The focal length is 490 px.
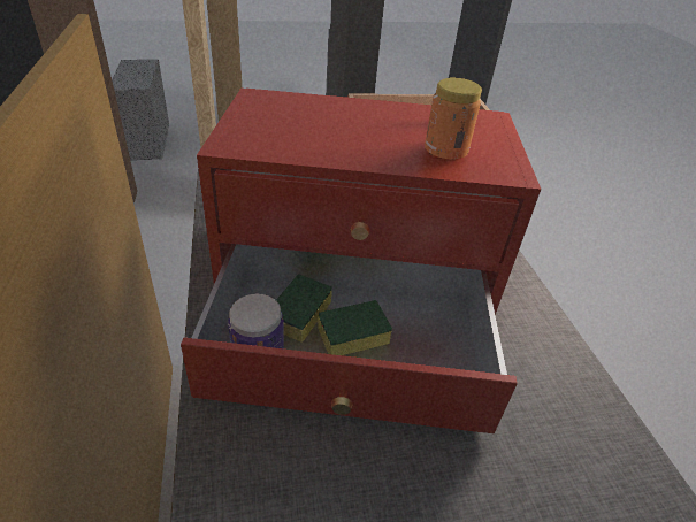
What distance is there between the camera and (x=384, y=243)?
75.1 cm

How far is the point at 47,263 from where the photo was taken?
0.71m

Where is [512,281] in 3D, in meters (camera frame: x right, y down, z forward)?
(0.323, 0.038, 0.982)

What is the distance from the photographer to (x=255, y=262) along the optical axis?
882 mm

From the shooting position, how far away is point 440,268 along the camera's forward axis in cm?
85.5

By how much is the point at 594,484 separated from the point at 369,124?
0.61 m

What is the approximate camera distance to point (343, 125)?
789 mm

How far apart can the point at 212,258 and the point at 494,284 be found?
1.518 ft

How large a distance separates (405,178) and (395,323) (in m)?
0.27

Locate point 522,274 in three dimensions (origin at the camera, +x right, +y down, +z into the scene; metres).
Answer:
(0.349, 0.025, 1.000)

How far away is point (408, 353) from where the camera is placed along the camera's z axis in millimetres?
804

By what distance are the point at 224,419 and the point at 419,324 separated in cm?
34.6

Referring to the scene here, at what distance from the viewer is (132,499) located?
1109mm

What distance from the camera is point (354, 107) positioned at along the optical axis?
84.5cm

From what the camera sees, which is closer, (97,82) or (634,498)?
(634,498)

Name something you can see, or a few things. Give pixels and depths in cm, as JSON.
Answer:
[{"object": "sponge", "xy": [354, 328], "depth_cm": 78.6}, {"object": "jar", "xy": [452, 119], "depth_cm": 67.6}]

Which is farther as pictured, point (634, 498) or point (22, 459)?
point (634, 498)

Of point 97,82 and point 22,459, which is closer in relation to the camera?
point 22,459
